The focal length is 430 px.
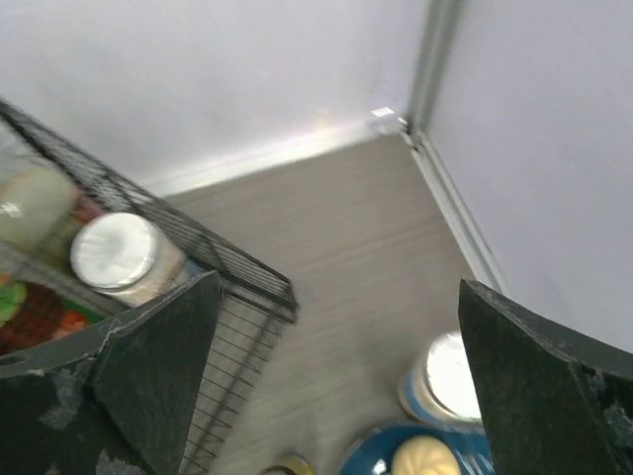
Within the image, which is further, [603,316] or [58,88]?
[58,88]

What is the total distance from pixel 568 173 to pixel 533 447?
328 millimetres

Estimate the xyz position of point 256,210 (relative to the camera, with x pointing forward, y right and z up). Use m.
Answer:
(0.529, -0.072, 0.033)

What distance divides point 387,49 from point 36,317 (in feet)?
1.414

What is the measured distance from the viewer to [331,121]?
1.849 feet

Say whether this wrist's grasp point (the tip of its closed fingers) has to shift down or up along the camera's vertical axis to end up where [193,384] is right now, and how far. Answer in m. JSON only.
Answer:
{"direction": "down", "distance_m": 0.027}

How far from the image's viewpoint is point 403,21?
460mm

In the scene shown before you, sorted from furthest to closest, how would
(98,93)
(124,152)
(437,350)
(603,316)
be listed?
(124,152) → (98,93) → (603,316) → (437,350)

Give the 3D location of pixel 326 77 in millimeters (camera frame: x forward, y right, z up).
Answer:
(498, 13, 186)

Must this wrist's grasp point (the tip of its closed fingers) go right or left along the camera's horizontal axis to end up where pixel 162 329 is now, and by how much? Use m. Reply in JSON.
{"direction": "left", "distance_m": 0.045}

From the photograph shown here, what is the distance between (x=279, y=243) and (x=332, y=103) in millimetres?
189

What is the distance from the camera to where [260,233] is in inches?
20.26

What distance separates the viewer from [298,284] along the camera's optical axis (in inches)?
19.08

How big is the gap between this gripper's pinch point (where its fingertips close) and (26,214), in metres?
0.257

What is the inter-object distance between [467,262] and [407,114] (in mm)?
230

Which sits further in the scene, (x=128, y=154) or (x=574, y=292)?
(x=128, y=154)

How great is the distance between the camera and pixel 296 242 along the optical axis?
19.96 inches

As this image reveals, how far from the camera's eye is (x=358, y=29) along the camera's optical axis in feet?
1.488

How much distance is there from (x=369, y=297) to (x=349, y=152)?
198mm

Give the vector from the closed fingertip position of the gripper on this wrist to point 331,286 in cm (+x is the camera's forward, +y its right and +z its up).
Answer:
(33.2, 1.1, -3.8)

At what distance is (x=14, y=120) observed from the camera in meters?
0.328

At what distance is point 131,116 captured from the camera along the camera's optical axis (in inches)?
18.31

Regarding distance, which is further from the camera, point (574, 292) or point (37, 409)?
point (574, 292)

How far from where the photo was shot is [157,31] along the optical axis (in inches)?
15.56

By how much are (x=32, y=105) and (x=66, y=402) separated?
17.54 inches

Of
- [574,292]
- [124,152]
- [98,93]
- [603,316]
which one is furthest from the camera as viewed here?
[124,152]

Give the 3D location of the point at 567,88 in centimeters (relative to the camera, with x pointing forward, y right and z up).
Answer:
(32.4, 19.9, 11.8)
